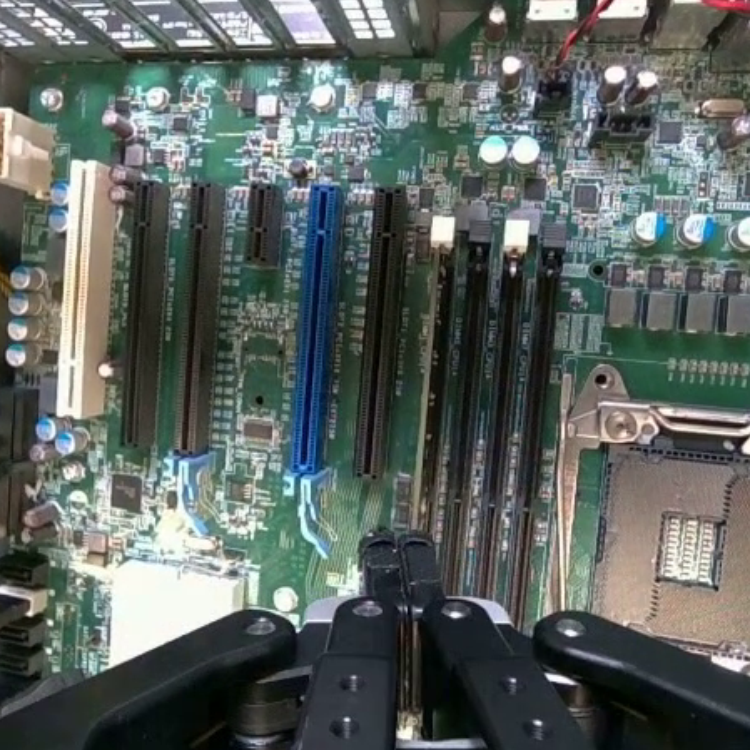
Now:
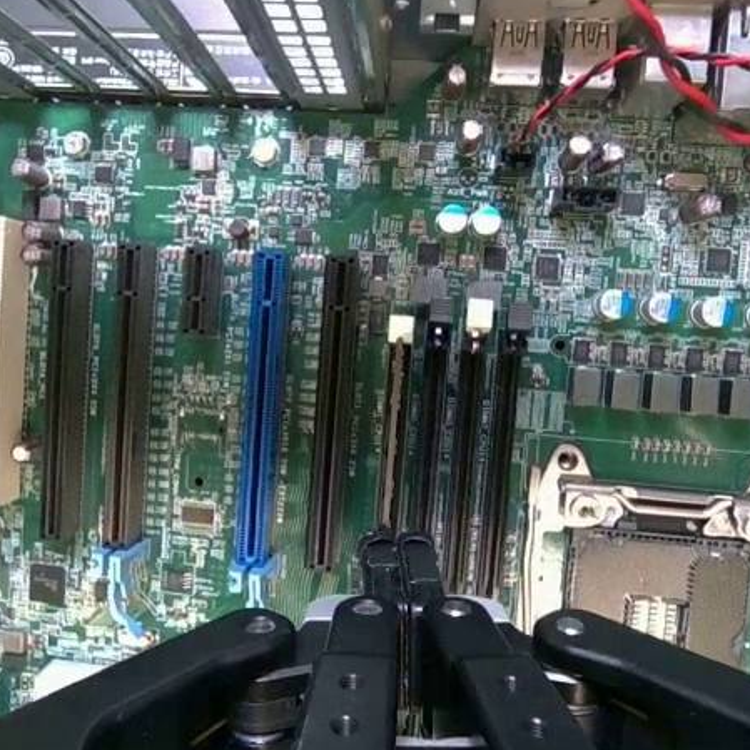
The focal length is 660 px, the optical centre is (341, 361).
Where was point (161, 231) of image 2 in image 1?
[229, 173]
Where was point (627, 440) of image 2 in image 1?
[664, 360]
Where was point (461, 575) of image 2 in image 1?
[501, 489]
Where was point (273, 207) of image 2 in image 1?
[328, 148]
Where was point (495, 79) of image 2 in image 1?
[532, 15]
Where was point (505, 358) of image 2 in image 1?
[543, 281]
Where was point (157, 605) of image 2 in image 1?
[221, 513]
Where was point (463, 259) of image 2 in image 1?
[504, 190]
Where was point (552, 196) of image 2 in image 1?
[590, 128]
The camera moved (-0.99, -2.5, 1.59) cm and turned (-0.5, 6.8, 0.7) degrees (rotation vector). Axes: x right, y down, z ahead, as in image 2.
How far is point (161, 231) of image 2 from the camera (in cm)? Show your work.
Match in image 1: (229, 173)
Lens distortion: small
Without the rotation = (229, 173) rotated by (0.5, -6.8, -0.7) degrees = (144, 163)
Disparity in y = 163 - 231 = -68 px
Pixels from centre = 163 - 361 = -198 px
Depth = (focal length * move down - pixels from centre * move ahead) / disparity = (660 * (-2.5) - (-198) * 1.59) / (-68) = (-1650 - (-314.82)) / (-68) = -1335.18 / (-68) = 19.6 cm
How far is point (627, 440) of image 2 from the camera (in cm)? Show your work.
Match in image 1: (664, 360)
Lens distortion: small
Without the rotation = (664, 360) rotated by (0.5, -6.8, -0.7) degrees = (572, 351)
Disparity in y = 351 - 440 = -89 px
Pixels from centre = 351 - 361 = -10 px
Depth = (focal length * move down - pixels from centre * move ahead) / disparity = (660 * (-2.5) - (-10) * 1.59) / (-89) = (-1650 - (-15.9)) / (-89) = -1634.1 / (-89) = 18.4 cm
